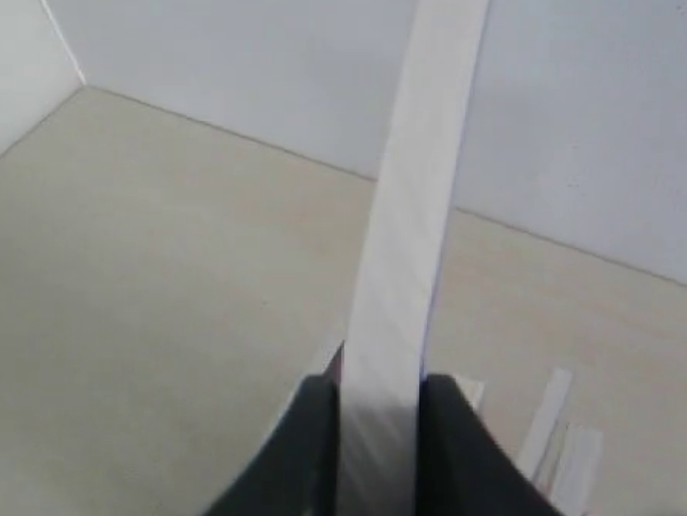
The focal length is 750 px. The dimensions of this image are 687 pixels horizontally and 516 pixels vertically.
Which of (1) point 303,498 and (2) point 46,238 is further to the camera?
(2) point 46,238

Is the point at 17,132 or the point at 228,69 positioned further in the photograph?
the point at 17,132

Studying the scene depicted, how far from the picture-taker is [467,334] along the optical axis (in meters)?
0.668

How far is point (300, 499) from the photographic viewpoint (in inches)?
3.21

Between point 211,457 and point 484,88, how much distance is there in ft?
1.228

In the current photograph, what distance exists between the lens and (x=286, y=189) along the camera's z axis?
0.824 metres

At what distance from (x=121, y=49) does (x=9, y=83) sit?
0.480ft

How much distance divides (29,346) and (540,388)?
0.472m

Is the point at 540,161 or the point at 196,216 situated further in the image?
the point at 196,216

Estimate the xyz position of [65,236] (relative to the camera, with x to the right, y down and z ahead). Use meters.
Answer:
(-0.297, -0.024, 0.827)

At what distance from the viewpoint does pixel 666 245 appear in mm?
634

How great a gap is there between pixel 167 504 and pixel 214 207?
32.5 centimetres

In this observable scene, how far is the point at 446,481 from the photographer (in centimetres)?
8.8

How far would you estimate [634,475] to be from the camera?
0.567m

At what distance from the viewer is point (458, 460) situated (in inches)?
3.55

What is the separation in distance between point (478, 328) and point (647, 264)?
16.3cm

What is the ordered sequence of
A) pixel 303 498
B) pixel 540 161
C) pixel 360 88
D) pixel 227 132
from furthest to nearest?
pixel 227 132
pixel 360 88
pixel 540 161
pixel 303 498

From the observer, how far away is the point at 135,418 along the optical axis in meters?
0.666

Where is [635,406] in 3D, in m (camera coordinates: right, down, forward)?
(0.234, 0.118, 0.600)

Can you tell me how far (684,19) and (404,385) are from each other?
1.476ft

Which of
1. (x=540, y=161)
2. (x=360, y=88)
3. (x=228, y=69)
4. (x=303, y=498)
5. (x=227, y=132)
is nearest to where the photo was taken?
(x=303, y=498)

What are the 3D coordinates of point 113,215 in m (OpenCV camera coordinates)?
(-0.250, -0.047, 0.838)

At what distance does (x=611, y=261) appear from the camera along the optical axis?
691mm
